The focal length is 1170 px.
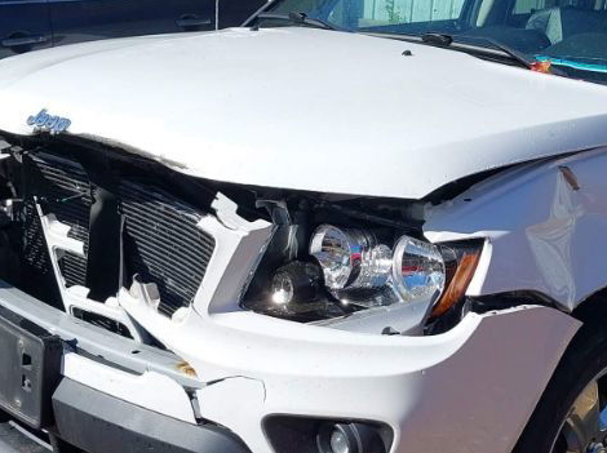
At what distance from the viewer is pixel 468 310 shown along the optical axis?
2.52m

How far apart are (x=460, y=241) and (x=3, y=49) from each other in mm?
4281

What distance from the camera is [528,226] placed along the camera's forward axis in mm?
2602

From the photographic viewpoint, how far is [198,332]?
2601mm

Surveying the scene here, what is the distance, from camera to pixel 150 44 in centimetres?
366

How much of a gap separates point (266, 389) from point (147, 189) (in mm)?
670

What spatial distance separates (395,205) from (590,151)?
23.2 inches

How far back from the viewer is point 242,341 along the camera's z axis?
8.30 feet

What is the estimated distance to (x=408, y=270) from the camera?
256 cm

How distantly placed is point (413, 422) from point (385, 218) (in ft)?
1.50

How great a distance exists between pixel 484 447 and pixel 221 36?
1845mm

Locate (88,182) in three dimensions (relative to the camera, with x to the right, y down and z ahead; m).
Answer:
(-0.54, -0.11, 3.03)

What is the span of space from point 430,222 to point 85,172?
963mm

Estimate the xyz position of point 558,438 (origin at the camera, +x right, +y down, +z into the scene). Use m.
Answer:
(0.63, 0.53, 2.87)

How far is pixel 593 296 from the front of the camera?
114 inches

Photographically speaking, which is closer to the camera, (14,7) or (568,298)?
(568,298)

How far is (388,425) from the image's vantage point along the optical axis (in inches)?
96.3

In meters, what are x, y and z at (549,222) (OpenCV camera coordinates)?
(0.56, -0.01, 2.66)

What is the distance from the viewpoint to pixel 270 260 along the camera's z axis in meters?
2.63
